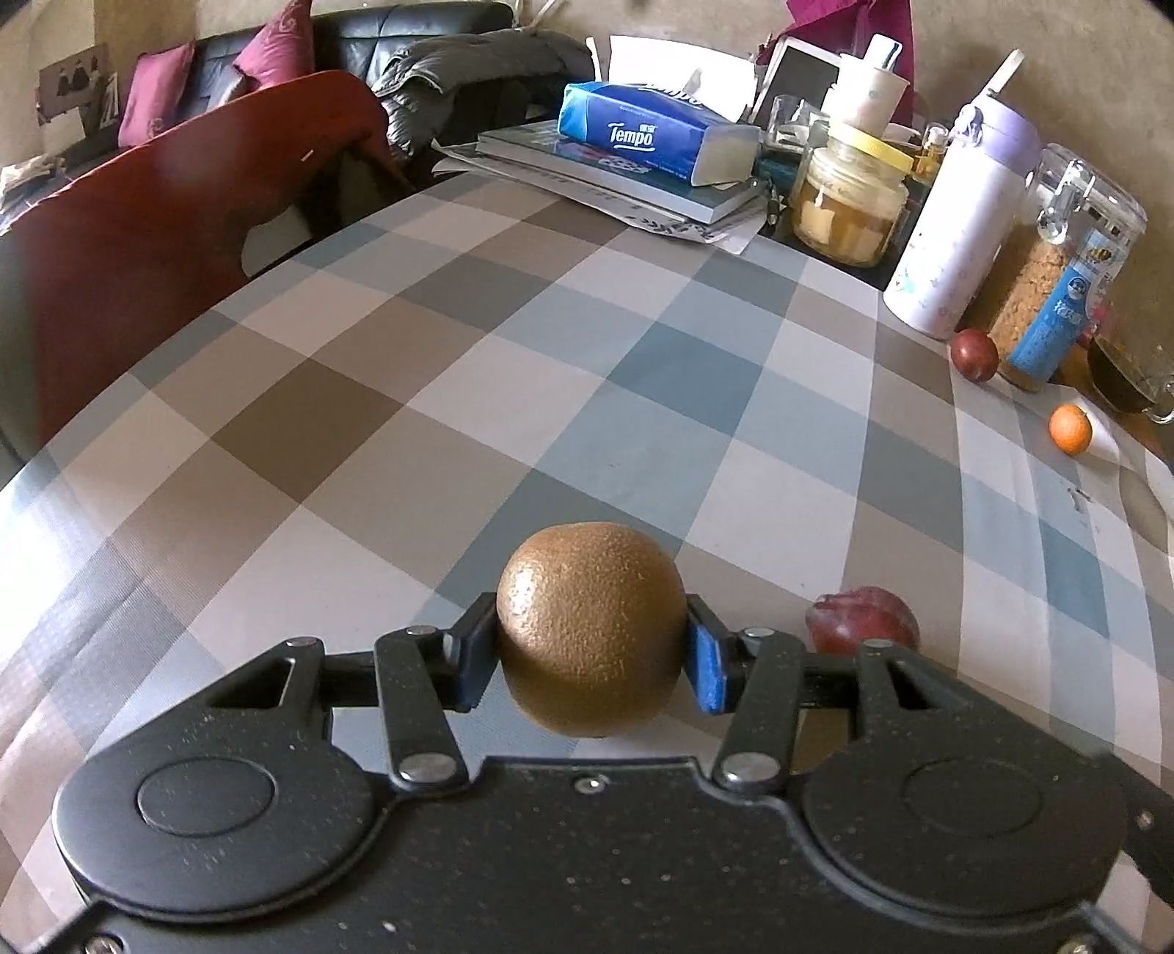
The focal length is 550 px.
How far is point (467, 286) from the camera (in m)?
0.29
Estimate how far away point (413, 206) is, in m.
0.36
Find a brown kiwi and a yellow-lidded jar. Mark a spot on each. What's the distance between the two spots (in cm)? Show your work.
Brown kiwi: at (588, 597), depth ~ 11.8 cm
Yellow-lidded jar: at (850, 197), depth ~ 35.8 cm
Difference across the image ~ 32.2 cm
Depth difference = 35.8 - 11.8 = 24.0 cm
Distance = sqrt(difference across the image**2 + depth difference**2) = sqrt(32.2**2 + 24.0**2) = 40.2 cm
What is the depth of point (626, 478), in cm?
21.5
